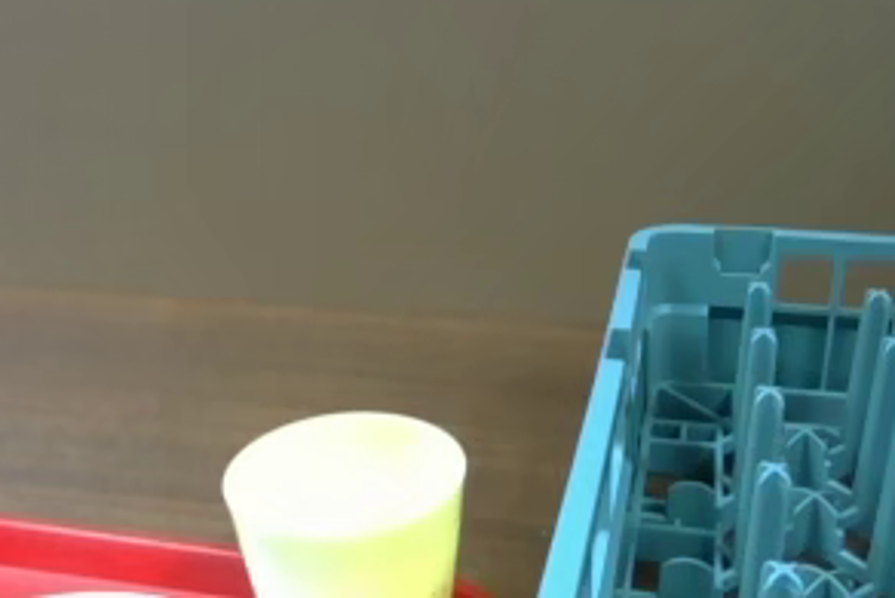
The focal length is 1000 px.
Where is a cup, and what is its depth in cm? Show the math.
Position in the image: (347, 559)
Endpoints: (243, 564), (455, 564)
Apparent size = 455 - 243 = 212 px
True size: about 6.7 cm
Depth = focal length * true size / apparent size = 1000 * 6.7 / 212 = 31.6 cm
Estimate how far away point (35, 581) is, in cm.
40.6
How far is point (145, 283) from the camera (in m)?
0.68
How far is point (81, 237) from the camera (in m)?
0.68
